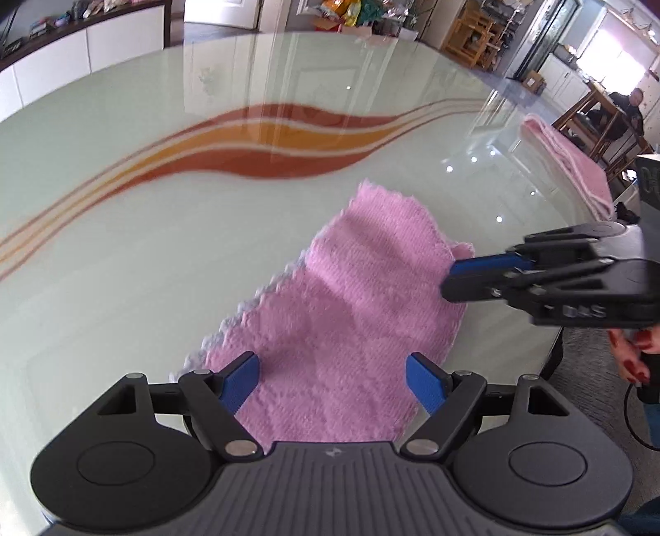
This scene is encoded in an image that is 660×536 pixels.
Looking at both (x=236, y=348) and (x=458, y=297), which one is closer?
(x=236, y=348)

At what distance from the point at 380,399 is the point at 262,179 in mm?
186

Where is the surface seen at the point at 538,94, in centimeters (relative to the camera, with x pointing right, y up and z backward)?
(321.4, 305.3, -330.2)

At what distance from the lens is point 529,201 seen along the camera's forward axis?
345mm

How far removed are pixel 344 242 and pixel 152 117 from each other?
25.5 centimetres

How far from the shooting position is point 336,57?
431mm

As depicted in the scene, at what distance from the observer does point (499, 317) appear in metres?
0.229

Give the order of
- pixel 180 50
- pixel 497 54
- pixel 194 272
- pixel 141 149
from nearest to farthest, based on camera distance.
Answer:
pixel 194 272, pixel 141 149, pixel 180 50, pixel 497 54

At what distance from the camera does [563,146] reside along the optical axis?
0.482m

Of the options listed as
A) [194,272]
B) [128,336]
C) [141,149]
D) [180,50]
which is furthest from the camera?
[180,50]

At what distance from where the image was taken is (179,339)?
0.161 metres

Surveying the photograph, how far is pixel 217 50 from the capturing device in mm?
363

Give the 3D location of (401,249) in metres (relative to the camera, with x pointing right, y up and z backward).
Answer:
(0.047, 0.028, -0.207)

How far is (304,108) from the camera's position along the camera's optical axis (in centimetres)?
30.8

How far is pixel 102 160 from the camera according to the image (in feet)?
0.682

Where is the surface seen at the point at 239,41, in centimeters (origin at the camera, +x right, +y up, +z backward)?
(-16.4, 44.0, -39.9)

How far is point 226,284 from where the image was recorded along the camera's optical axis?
18.5 cm

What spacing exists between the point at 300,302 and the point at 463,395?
0.387 ft

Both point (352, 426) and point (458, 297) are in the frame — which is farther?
point (458, 297)

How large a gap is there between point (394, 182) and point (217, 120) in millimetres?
189

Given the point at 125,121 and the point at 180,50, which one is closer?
the point at 125,121

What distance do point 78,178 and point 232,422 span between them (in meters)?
0.269

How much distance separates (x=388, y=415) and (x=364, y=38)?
78.4 cm
